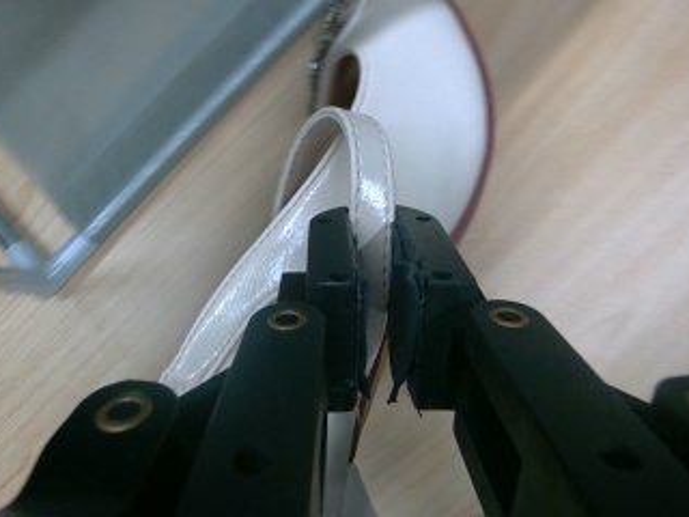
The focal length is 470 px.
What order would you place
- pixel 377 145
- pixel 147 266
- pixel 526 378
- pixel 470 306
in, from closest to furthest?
pixel 526 378 < pixel 470 306 < pixel 377 145 < pixel 147 266

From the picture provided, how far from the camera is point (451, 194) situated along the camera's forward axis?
0.587 feet

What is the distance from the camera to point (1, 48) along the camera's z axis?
0.736 feet

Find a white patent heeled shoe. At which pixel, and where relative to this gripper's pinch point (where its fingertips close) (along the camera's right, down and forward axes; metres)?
(410, 98), offset (0.021, -0.055, 0.065)

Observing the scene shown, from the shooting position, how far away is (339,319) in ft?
0.279

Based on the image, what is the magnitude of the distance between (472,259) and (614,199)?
2.44 inches

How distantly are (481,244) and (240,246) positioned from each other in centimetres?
10.4

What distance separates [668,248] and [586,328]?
4.5cm

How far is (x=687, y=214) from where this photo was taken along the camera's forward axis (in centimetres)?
18.7

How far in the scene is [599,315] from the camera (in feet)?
0.618

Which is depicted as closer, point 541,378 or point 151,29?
point 541,378

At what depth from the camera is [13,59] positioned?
22.3cm

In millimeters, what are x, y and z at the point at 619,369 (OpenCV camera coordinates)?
(109, 44, 186)

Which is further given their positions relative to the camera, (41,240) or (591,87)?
(41,240)

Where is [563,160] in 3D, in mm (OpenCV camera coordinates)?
(90, -41, 194)

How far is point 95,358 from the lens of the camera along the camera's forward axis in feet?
0.693

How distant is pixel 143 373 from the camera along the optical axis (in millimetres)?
208

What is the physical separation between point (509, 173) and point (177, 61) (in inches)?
6.16
